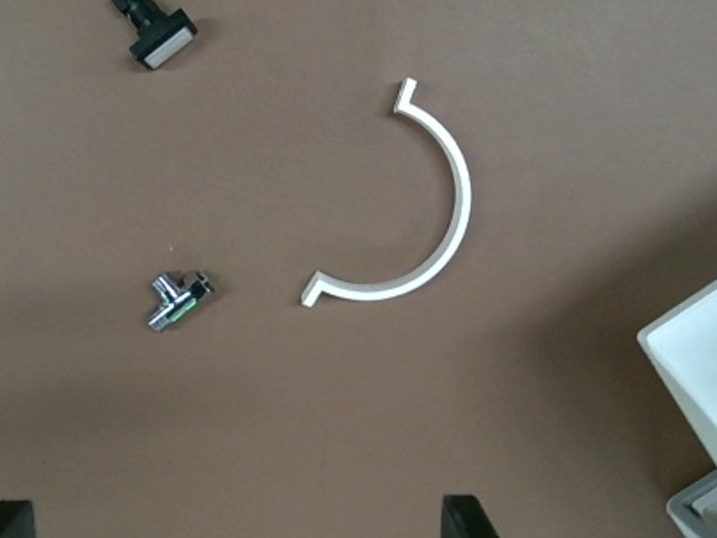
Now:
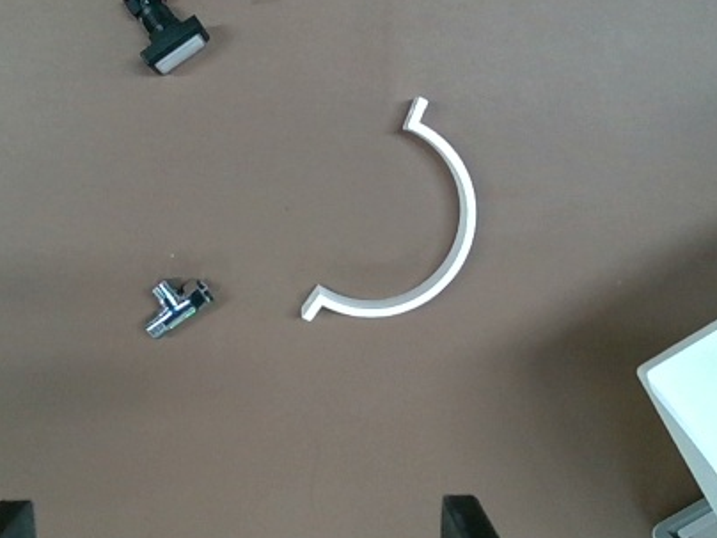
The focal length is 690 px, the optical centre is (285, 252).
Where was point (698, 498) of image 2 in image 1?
[710, 469]
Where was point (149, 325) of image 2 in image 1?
[151, 319]
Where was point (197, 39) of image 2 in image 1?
[185, 33]
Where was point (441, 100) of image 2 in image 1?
[430, 80]
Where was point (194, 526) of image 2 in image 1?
[205, 519]
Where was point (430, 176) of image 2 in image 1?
[423, 157]
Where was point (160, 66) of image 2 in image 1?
[150, 61]
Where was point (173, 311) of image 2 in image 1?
[174, 304]
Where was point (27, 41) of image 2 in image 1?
[18, 43]
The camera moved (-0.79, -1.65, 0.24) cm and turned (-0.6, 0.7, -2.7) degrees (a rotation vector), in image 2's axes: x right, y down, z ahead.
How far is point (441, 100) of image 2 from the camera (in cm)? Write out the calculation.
Same point in image 1: (430, 80)
Lens distortion: small
With the camera's turn undone = (430, 80) rotated by (0.6, -0.7, 2.7) degrees = (430, 80)
Disparity in y = 80 - 100 = -20 px
Pixels from centre = 80 - 252 = -172 px
Depth = (focal length × move down - pixels from centre × move ahead) / disparity = (690 × (-1.65) - (-172) × 0.24) / (-20) = (-1138.5 - (-41.28)) / (-20) = -1097.22 / (-20) = 54.9 cm
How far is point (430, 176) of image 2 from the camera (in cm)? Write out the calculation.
Same point in image 1: (423, 157)
Lens distortion: small
With the camera's turn undone = (423, 157) rotated by (0.6, -0.7, 2.7) degrees = (419, 156)
Disparity in y = 156 - 176 = -20 px
Pixels from centre = 156 - 252 = -96 px
Depth = (focal length × move down - pixels from centre × move ahead) / disparity = (690 × (-1.65) - (-96) × 0.24) / (-20) = (-1138.5 - (-23.04)) / (-20) = -1115.46 / (-20) = 55.8 cm
